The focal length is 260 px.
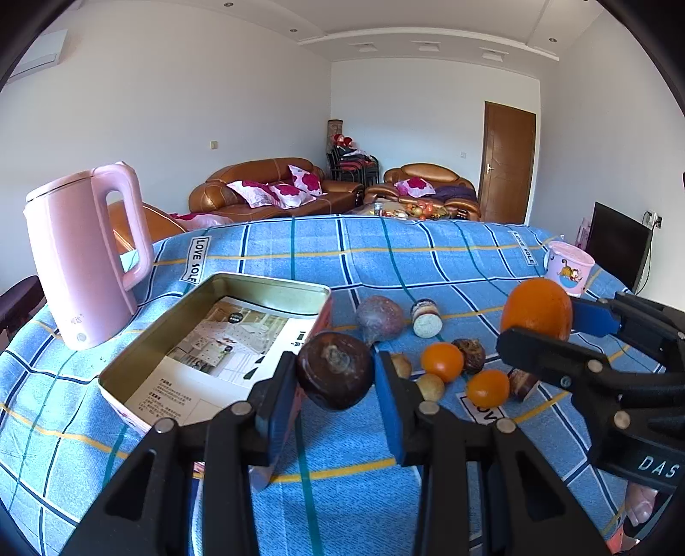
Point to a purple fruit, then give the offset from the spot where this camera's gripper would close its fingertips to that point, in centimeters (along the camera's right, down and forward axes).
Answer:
(379,319), offset (4.1, -1.0, 11.0)

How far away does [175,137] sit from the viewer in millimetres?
1738

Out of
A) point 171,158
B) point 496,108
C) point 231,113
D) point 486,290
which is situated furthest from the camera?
point 496,108

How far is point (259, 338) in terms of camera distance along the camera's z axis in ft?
0.859

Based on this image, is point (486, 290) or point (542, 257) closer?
point (486, 290)

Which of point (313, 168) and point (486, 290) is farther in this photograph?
point (313, 168)

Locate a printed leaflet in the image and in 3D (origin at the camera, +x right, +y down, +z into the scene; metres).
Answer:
(214, 355), at (-0.119, 0.062, 0.235)

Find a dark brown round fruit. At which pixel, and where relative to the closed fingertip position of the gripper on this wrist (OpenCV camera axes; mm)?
(335, 370), offset (0, -2, -23)

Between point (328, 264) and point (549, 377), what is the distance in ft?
1.115

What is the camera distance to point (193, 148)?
196.4 cm

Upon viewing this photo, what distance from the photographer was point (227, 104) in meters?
2.085

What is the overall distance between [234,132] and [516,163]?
3988 mm

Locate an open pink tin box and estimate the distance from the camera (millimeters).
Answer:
(274, 288), 283 millimeters

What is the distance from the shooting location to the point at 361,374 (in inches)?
4.32

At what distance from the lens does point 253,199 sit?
2039 millimetres

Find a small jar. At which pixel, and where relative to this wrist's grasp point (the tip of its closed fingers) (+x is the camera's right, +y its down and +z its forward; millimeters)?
(426, 319), offset (95, -7, 128)

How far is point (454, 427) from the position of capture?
0.067m

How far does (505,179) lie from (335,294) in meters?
4.291

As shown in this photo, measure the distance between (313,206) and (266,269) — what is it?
2.254m

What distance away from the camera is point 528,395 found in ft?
0.571

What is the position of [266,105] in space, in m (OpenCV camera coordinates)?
(-0.856, -2.315, 2.557)

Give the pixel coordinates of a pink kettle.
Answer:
(81, 257)

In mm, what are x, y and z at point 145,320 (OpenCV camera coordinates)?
(-244, 37, 272)
